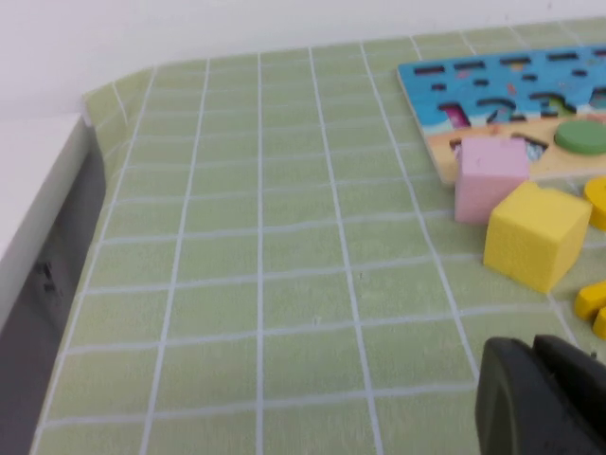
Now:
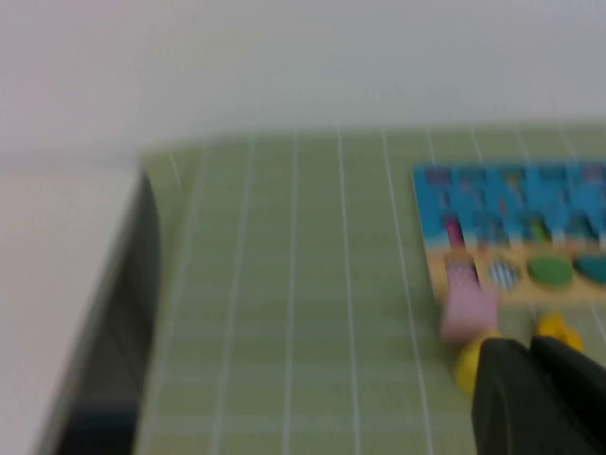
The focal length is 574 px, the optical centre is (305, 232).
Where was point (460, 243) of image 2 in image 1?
[466, 126]
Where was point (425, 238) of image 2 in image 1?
[422, 126]
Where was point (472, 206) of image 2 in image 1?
[473, 92]
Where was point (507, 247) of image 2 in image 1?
[524, 125]
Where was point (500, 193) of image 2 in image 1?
[505, 79]
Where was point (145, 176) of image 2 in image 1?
[84, 118]
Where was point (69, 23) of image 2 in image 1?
out of view
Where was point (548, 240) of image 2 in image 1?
[571, 112]
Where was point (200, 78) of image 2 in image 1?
out of view
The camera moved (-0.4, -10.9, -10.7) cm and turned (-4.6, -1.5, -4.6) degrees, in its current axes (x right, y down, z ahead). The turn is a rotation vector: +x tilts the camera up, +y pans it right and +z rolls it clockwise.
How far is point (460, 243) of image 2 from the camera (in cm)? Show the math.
Same point in image 1: (466, 126)
Lens distortion: small
Corrected for the turn = (466, 126) rotated by (4.6, 1.5, 4.6) degrees = (495, 91)
Parallax in y = 91 - 243 = -152 px
Pixels from centre = 91 - 232 = -141 px
Depth = (focal length * move down - pixels from centre * move ahead) / parallax = (574 * (-10.9) - (-141) * (-10.7)) / (-152) = (-6256.6 - 1508.7) / (-152) = -7765.3 / (-152) = 51.1 cm
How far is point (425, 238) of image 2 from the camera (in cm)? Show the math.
Same point in image 1: (422, 126)
Lens distortion: small
Corrected for the turn = (422, 126) rotated by (4.6, 1.5, 4.6) degrees = (450, 87)
Parallax in y = 87 - 238 = -151 px
Pixels from centre = 87 - 232 = -145 px
Depth = (focal length * move down - pixels from centre * move ahead) / parallax = (574 * (-10.9) - (-145) * (-10.7)) / (-151) = (-6256.6 - 1551.5) / (-151) = -7808.1 / (-151) = 51.7 cm
